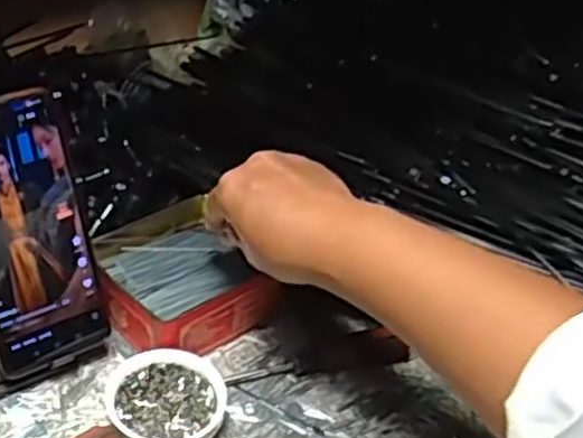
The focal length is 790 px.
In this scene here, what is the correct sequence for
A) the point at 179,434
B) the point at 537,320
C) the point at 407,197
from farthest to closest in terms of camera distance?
the point at 407,197, the point at 179,434, the point at 537,320

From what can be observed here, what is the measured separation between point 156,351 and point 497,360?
0.750 feet

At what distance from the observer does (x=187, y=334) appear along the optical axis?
504 millimetres

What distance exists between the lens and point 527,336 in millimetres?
352

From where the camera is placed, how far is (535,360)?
1.127 feet

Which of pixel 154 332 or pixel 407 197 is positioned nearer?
pixel 154 332

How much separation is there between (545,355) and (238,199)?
7.59 inches

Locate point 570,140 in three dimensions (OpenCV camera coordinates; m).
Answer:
(0.181, -0.050, 0.563)

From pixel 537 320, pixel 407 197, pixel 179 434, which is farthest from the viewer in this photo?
pixel 407 197

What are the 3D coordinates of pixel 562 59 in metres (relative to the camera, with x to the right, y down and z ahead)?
(0.179, -0.105, 0.579)

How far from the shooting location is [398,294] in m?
0.395

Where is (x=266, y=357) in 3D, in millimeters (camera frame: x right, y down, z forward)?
(-18, 96, 543)

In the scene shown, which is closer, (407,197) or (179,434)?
(179,434)

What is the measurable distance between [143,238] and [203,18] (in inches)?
12.55

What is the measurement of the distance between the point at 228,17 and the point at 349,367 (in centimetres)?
39.7

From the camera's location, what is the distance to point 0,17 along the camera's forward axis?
0.710m

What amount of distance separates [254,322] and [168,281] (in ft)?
0.221

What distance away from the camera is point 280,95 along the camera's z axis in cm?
65.1

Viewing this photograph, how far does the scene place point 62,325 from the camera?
490mm

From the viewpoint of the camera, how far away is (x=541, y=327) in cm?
35.4

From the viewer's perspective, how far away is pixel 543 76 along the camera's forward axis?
0.581 m

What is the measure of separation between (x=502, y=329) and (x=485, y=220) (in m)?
0.198
